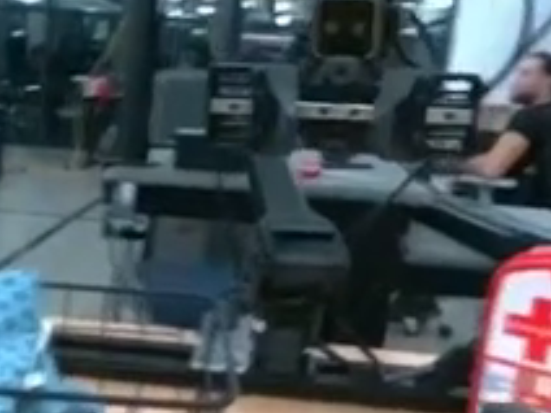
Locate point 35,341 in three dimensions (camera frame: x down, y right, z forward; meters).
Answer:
(0.090, -0.161, 0.545)

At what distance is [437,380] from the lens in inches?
30.67

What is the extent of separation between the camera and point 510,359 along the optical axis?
0.678 metres

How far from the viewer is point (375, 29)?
58.3 cm

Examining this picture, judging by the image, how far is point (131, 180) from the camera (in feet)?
3.822

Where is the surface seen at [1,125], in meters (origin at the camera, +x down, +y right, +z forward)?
(-0.528, -1.821, 5.516)

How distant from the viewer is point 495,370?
68.7 centimetres

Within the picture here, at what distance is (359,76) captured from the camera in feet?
1.896

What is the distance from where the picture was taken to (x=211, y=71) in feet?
1.960

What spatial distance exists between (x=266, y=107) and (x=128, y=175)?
63.3 centimetres

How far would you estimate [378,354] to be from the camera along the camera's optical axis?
89.9 centimetres

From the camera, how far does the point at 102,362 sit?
0.772 m

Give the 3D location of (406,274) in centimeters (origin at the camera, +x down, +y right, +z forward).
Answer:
(9.7, 18.1, 119.0)
